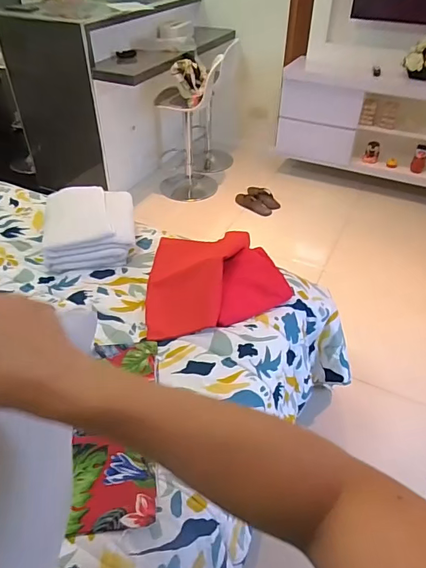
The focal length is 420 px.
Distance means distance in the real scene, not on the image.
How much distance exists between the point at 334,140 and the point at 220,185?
75.3 cm

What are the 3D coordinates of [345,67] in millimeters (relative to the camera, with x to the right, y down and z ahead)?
(756, -1239, 2414)

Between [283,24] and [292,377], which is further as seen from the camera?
[283,24]

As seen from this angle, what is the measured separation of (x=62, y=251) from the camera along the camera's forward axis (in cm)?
112.4

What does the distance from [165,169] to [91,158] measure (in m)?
0.51

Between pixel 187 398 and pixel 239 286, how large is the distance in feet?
2.62

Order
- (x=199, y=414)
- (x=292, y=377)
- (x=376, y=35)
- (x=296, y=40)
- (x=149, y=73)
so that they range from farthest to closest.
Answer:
(x=296, y=40)
(x=376, y=35)
(x=149, y=73)
(x=292, y=377)
(x=199, y=414)

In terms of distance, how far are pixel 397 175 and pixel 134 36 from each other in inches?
67.12

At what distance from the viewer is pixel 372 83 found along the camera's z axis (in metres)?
2.37

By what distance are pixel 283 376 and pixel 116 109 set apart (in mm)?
1818

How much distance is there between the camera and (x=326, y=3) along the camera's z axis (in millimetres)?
2304

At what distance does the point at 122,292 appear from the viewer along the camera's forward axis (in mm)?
1112

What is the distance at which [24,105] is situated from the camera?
2236mm

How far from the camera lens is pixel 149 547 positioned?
677 mm

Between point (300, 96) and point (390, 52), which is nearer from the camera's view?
point (390, 52)

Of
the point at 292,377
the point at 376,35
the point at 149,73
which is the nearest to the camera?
the point at 292,377

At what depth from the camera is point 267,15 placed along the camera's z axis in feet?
8.13

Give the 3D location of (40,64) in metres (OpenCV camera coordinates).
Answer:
(-0.834, -1.065, 2.049)

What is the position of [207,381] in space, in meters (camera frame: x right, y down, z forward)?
(-0.011, 0.204, 0.890)

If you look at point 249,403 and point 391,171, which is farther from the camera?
point 391,171

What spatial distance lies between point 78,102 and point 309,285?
1605 mm

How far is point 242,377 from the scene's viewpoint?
92.2cm

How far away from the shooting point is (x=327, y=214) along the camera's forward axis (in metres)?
2.47
